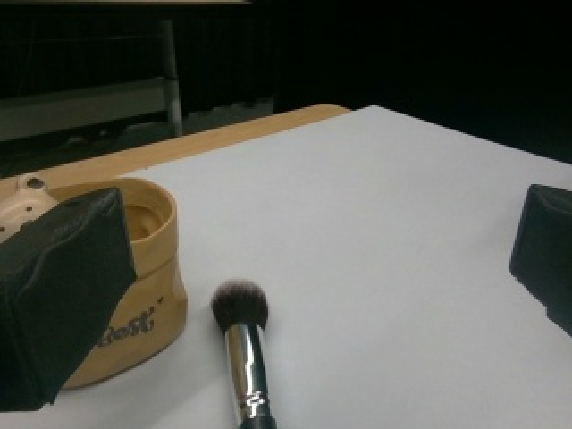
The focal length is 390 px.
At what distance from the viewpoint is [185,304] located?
214 mm

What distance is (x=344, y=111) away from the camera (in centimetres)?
66.3

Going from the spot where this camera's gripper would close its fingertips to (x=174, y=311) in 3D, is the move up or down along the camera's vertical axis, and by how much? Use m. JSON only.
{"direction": "down", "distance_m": 0.049}

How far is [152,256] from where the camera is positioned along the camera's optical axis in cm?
17.7

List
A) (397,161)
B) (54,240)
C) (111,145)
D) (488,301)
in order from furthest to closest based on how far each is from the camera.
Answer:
1. (111,145)
2. (397,161)
3. (488,301)
4. (54,240)

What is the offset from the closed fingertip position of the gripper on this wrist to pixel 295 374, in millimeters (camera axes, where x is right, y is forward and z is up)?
(-7, 93, -82)

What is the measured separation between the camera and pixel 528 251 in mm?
80

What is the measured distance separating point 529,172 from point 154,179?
0.425 meters

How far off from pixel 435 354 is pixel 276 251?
0.130 m

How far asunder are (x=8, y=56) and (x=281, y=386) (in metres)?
1.817

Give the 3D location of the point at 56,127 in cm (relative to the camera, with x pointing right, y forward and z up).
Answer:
(-92.0, 156.7, 34.7)

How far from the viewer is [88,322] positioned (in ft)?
0.238

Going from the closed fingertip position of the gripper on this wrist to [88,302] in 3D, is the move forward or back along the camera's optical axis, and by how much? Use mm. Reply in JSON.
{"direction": "back", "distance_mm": 39}

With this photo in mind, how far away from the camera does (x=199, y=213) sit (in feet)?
1.084

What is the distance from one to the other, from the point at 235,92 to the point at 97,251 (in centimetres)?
265.0

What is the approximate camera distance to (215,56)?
235.7cm

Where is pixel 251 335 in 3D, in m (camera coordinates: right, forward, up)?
(-0.018, 0.201, -0.062)

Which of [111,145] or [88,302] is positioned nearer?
[88,302]

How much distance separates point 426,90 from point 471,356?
39.50 inches

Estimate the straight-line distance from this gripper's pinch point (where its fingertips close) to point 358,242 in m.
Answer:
0.205

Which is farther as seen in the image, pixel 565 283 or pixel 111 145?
pixel 111 145

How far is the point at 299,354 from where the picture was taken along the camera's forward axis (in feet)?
0.703

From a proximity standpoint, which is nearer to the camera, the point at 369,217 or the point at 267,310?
the point at 267,310

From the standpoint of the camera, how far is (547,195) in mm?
77

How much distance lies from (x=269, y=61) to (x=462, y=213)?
254.6 cm

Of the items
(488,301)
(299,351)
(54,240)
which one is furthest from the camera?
(488,301)

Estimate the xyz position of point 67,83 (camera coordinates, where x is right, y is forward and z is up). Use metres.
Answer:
(-0.946, 1.688, 0.568)
